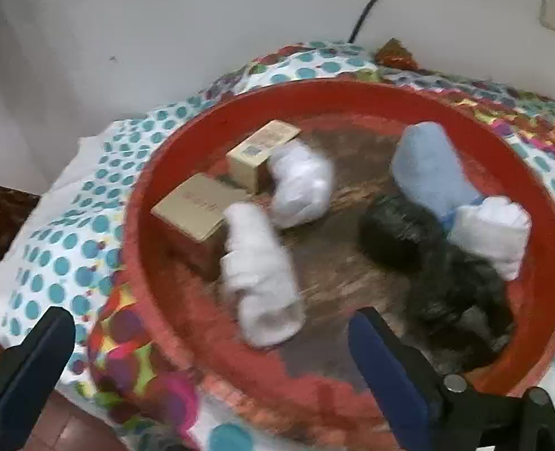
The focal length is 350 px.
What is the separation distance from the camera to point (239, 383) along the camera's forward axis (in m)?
0.174

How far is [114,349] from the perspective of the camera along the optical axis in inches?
7.34

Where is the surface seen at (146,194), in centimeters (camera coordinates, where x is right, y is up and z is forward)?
(-9.1, 2.2, 22.8)

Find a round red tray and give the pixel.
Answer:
(550,225)

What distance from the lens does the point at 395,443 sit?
0.118 metres

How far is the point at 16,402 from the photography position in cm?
5.6

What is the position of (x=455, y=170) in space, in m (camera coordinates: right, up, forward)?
(0.138, 0.040, 0.238)

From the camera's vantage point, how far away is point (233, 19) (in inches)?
18.55

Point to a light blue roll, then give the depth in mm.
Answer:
(429, 168), 243 mm

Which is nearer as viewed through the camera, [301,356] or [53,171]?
[301,356]

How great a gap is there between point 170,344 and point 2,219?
0.998 meters

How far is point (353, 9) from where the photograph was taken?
41.6 centimetres

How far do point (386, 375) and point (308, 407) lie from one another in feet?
0.309

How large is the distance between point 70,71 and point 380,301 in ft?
2.479

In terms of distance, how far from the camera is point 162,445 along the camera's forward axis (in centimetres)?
30.3

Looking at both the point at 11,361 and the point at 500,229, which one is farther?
the point at 500,229

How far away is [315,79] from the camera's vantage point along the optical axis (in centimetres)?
33.3

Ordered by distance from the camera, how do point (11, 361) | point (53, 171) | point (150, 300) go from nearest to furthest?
point (11, 361) → point (150, 300) → point (53, 171)

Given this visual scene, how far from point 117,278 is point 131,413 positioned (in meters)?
0.176
